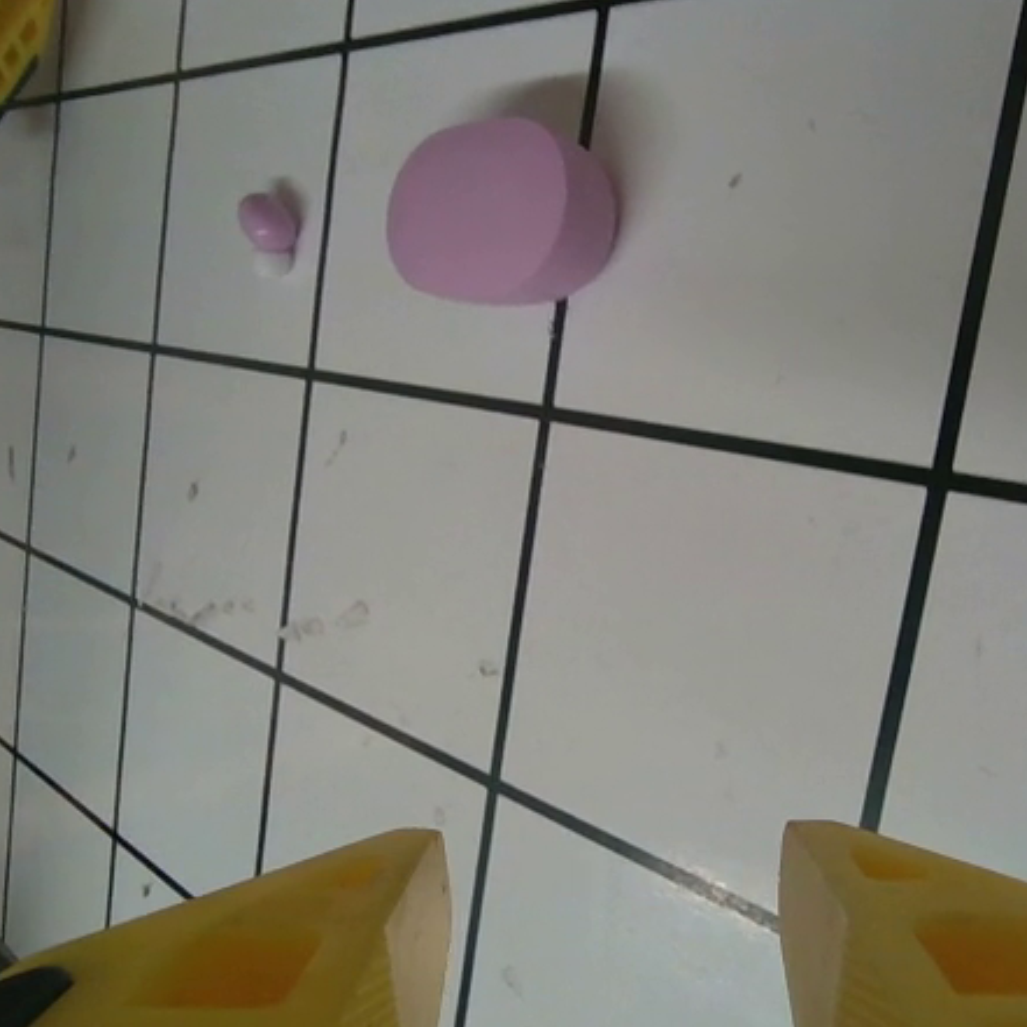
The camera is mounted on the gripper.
[request] Find the depth of the pale purple charging case at [504, 215]. Tell me briefly.
[reply] The pale purple charging case at [504, 215] has a depth from the camera of 210 mm.
[request] Give your best guess for how wide the pale purple charging case at [504, 215] is. Tell me briefly.
[reply] Measured across, the pale purple charging case at [504, 215] comes to 41 mm.
